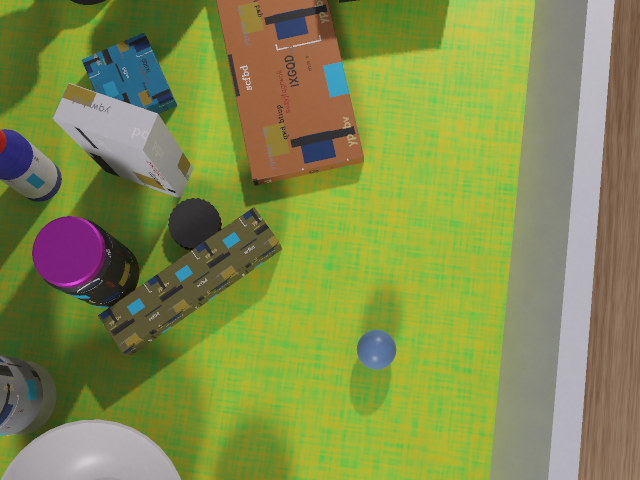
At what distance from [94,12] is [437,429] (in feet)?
1.94

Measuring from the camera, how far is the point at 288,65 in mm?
966

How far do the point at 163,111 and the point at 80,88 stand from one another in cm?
18.0

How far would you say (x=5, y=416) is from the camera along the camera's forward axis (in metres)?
0.81

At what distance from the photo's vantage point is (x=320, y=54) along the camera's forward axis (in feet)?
3.17

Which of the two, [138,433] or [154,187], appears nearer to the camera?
[138,433]

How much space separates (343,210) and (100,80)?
0.973ft

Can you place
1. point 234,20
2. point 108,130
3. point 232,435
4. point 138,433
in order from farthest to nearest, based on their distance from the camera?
point 234,20 > point 232,435 > point 138,433 > point 108,130

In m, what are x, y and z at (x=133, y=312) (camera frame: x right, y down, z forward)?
(-0.187, 0.073, 0.899)

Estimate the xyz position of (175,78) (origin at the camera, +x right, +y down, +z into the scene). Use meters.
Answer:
(-0.160, -0.179, 0.990)

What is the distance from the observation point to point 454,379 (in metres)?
0.91

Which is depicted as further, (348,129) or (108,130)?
(348,129)

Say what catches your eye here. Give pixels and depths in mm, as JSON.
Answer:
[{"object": "box", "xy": [124, 139], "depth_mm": 795}, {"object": "cap", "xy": [193, 222], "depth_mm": 940}]

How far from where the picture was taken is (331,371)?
36.09 inches

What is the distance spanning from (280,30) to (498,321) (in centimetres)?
38.9

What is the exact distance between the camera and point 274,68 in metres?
0.97

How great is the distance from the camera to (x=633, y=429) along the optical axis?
1756 millimetres

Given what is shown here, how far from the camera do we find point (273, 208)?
955 mm
